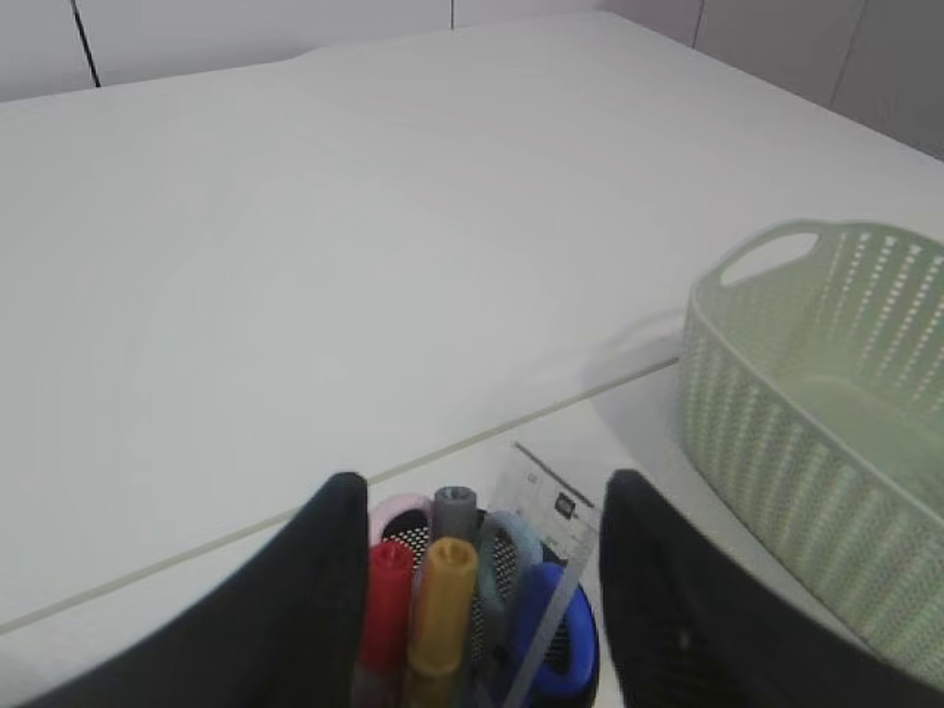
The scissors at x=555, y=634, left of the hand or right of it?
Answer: right
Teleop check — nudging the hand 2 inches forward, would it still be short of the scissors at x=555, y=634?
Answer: no
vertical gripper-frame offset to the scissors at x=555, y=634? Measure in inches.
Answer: down by 2.4 inches
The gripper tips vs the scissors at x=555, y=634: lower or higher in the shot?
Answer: higher
